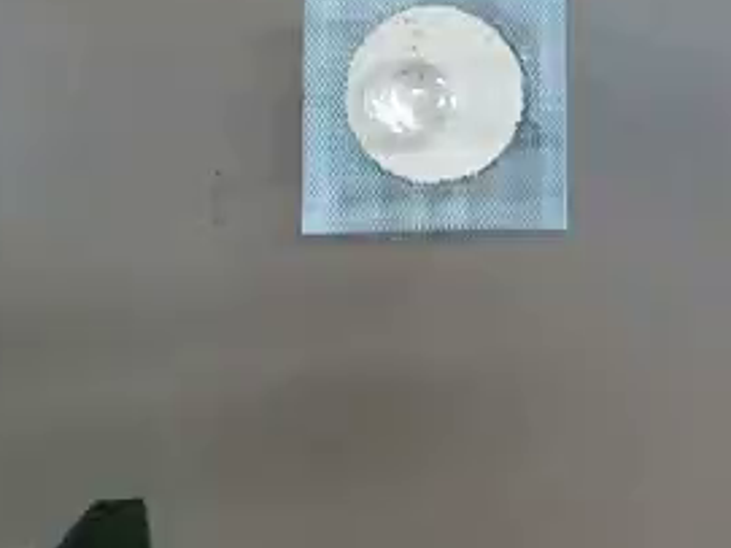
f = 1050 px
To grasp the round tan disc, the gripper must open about 8.2 cm.
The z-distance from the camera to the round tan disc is 49.0 cm.
